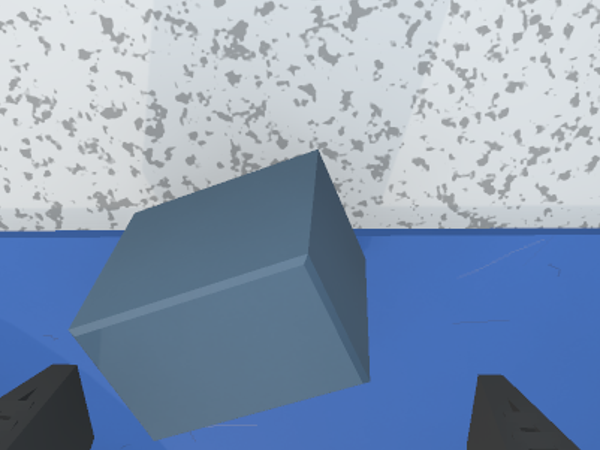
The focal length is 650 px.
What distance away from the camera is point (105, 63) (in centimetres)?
12.2

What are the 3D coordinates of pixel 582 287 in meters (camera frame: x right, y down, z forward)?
(0.061, 0.013, 0.136)

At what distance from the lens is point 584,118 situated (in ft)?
0.394

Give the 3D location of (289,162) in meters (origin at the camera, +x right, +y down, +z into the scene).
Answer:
(-0.002, -0.012, 0.123)

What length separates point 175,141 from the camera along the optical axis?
12.8 cm

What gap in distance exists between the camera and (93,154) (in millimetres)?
131

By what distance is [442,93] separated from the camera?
120 millimetres

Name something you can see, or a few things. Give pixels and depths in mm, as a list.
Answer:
- block [231,301]: 96 mm

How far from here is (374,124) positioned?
0.124m

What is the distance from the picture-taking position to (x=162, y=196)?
0.442 ft

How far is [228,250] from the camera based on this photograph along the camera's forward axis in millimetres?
103
